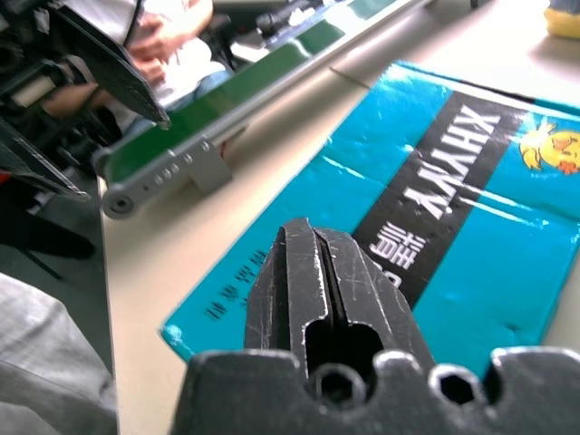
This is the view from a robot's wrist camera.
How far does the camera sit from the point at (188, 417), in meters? About 0.042 m
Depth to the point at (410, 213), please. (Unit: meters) About 0.168 m
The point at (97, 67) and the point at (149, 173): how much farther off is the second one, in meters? About 0.145 m
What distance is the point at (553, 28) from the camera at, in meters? About 0.332 m
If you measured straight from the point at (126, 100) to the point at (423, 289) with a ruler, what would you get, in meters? About 0.166 m
